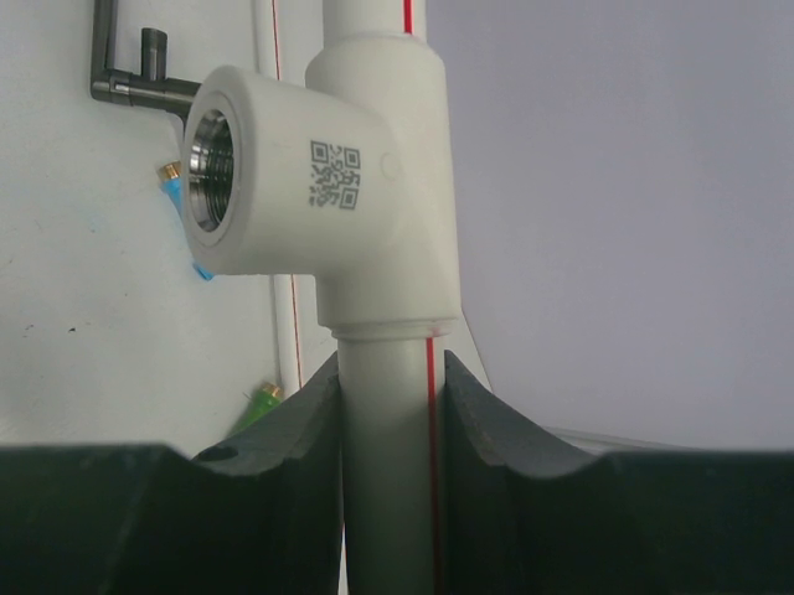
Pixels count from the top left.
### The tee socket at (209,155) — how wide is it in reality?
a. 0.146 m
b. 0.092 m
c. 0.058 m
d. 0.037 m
c

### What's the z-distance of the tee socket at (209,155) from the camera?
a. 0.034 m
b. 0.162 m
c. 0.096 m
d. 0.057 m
c

